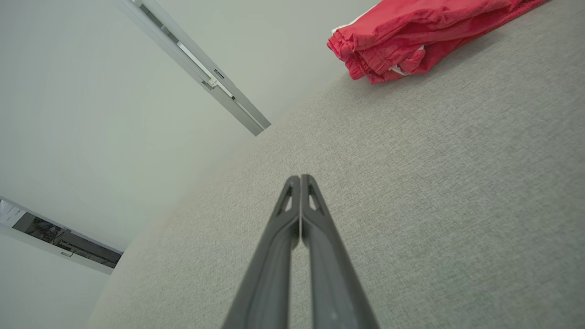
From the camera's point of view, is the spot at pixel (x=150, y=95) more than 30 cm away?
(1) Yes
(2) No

1

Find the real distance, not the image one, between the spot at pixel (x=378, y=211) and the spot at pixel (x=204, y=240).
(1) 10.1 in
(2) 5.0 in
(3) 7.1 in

1

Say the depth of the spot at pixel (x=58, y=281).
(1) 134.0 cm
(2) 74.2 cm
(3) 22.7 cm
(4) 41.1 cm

2

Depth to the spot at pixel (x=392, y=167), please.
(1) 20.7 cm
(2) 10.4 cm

1

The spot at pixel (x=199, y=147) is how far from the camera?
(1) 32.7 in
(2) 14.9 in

1

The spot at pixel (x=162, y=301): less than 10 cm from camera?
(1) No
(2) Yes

1

